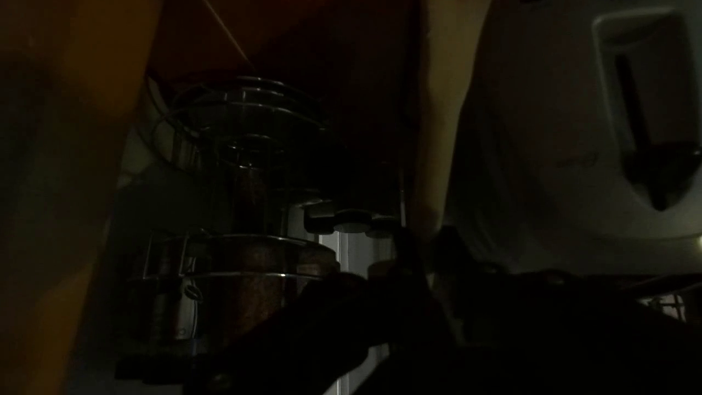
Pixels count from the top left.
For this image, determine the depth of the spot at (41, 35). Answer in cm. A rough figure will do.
Maybe 14 cm.

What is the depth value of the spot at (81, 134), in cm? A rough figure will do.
It's roughly 16 cm from the lens.

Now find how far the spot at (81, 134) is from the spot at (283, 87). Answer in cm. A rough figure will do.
Somewhere around 18 cm.

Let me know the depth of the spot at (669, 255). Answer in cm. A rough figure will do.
About 16 cm from the camera.

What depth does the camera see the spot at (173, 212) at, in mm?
The spot at (173, 212) sits about 350 mm away.

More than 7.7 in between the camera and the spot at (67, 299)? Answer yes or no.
no

